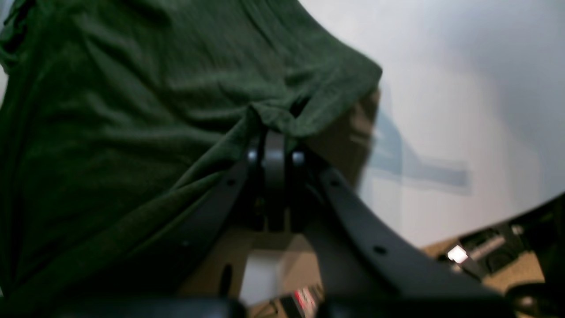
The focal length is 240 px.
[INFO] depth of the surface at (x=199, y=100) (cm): 17
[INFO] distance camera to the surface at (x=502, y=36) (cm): 12
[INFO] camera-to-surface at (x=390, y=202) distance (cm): 14
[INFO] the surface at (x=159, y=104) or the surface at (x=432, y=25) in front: surface at (x=432, y=25)
